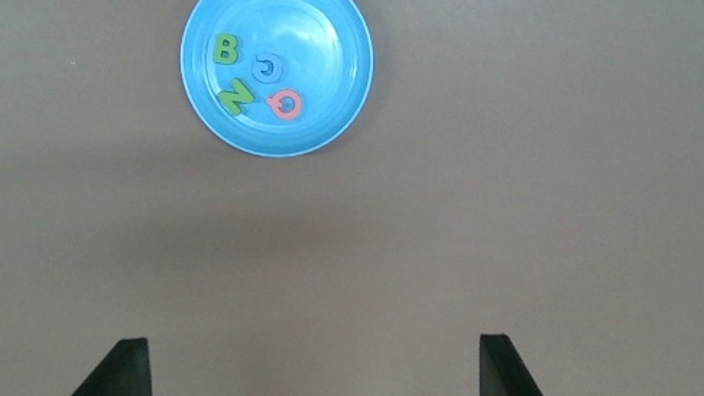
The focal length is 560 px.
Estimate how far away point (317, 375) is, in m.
0.644
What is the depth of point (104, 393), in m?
0.122
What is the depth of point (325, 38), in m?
0.590
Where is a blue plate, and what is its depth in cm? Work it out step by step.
Location: (276, 42)
Opposite edges: (181, 59), (372, 59)
Apparent span = 372 - 181 = 191 px
Real span ≈ 19.9 cm
Distance = focal length · real span / apparent span = 560 · 19.9 / 191 = 58.3 cm
